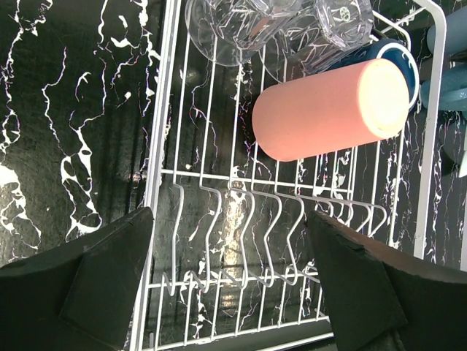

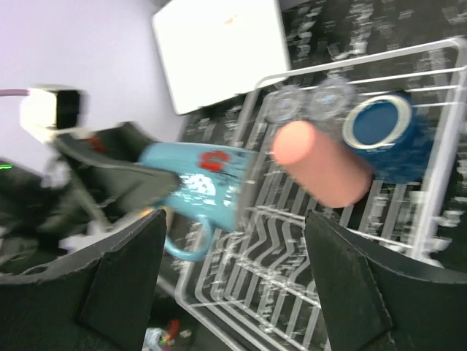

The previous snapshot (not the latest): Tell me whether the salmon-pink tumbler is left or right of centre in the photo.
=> right
